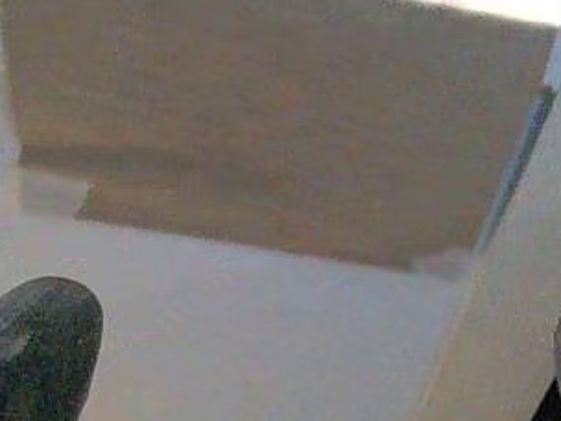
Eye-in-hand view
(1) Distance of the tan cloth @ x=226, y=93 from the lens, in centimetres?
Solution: Depth: 41.8 centimetres.
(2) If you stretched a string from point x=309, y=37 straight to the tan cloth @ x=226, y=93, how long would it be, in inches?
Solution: Roughly 2.1 inches in a straight line.
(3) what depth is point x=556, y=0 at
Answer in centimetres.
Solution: Depth: 43.6 centimetres.
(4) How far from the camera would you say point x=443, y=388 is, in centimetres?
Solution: Maybe 55.8 centimetres.
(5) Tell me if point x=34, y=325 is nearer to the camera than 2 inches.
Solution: no
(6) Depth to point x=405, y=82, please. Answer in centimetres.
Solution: It's about 41.7 centimetres away.
